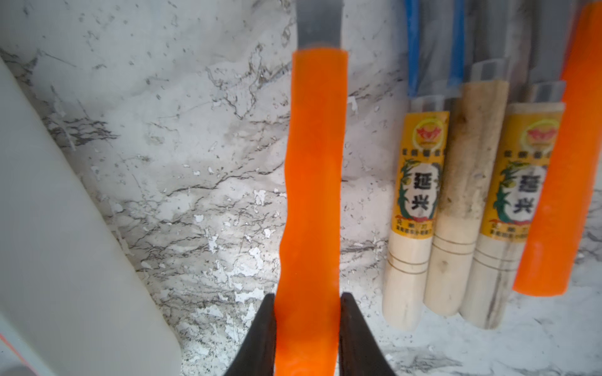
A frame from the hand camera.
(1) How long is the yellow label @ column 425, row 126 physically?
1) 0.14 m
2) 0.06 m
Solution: 2)
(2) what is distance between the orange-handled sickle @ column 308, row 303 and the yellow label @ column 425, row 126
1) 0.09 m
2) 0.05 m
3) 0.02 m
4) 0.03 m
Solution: 1)
